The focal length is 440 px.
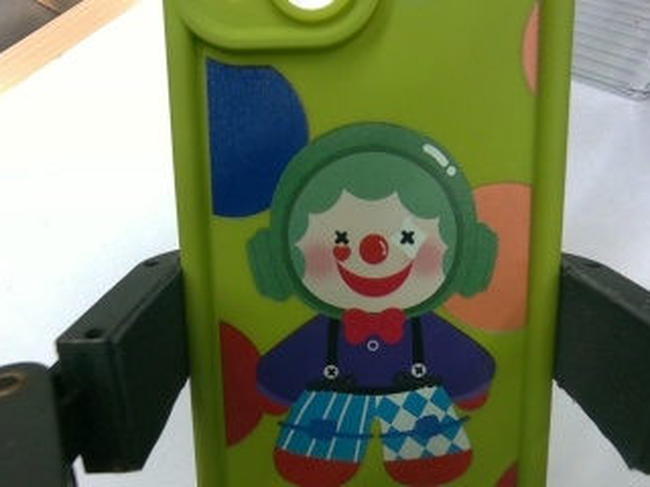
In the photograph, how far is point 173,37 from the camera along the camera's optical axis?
7.4 cm

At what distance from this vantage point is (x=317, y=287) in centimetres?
8.2

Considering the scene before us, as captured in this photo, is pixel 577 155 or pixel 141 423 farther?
pixel 577 155

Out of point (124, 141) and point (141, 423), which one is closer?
point (141, 423)

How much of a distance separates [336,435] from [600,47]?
292 mm

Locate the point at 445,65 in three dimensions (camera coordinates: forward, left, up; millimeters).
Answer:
(74, -20, 30)

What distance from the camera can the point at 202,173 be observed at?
0.08 metres

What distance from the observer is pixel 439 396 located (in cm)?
8.5

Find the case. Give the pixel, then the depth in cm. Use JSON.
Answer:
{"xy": [370, 244], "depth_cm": 8.0}

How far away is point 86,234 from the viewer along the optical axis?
9.48 inches

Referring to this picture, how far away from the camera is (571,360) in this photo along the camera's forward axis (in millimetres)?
81

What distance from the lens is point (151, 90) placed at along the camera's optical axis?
0.30 m

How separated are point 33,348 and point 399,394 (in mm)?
197

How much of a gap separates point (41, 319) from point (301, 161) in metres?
0.20

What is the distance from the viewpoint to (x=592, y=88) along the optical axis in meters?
0.25

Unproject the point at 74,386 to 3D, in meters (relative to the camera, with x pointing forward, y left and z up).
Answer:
(0.063, 0.036, -0.021)

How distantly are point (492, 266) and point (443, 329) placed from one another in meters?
0.01
